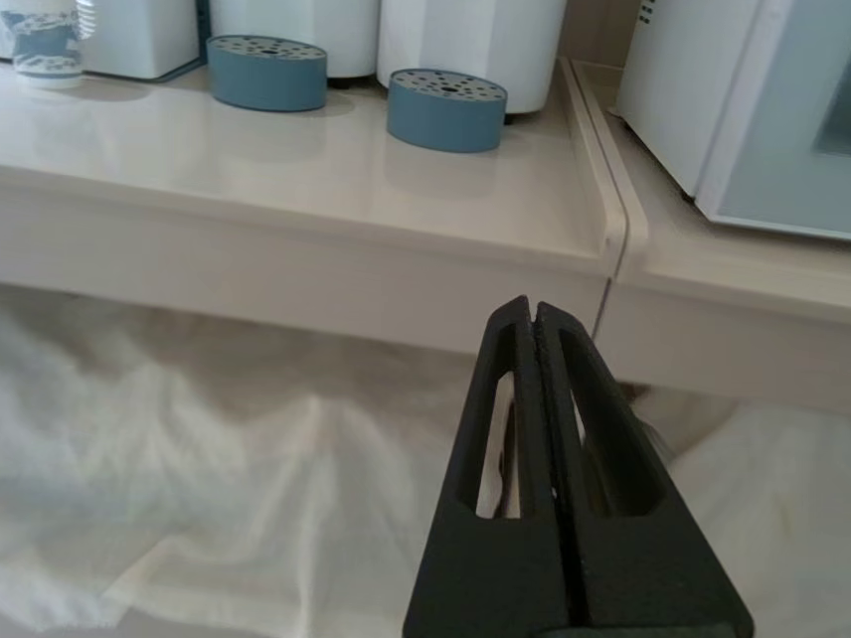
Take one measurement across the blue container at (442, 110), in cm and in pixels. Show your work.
Real span: about 11.2 cm
Opposite edges: (388, 102), (503, 119)
Apparent span = sqrt((503 - 388)^2 + (119 - 102)^2) = 116 px
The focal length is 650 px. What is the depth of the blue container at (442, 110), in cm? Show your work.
Distance = focal length * real span / apparent span = 650 * 11.2 / 116 = 62.8 cm
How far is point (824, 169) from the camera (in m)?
0.522
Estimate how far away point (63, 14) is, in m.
0.589
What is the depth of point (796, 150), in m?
0.511
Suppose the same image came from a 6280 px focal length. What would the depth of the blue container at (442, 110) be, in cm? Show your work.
Distance = focal length * real span / apparent span = 6280 * 11.2 / 116 = 606.3 cm
